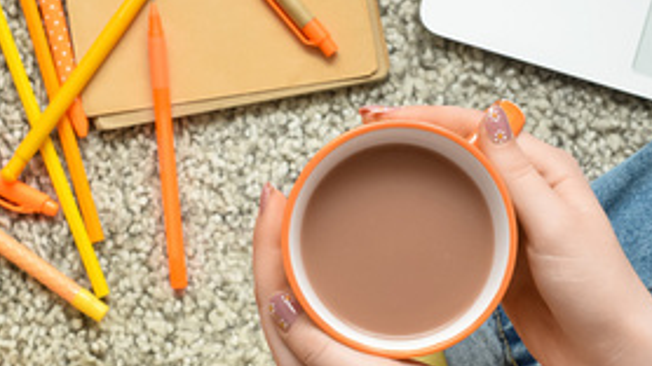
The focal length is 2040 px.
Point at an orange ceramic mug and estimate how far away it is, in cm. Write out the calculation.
Location: (399, 235)
Edges: (331, 334), (503, 102)
Size in the image = √((503 − 331)² + (334 − 102)²) = 289 px
True size ≈ 11.4 cm
Depth = focal length × true size / size in the image = 2040 × 11.4 / 289 = 80.5 cm
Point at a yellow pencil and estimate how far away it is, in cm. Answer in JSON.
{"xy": [48, 146], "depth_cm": 101.9}
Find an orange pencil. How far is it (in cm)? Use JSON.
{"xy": [52, 85], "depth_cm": 101.8}
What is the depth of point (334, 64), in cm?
102.4
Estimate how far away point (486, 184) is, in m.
0.796
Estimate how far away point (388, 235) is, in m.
0.805
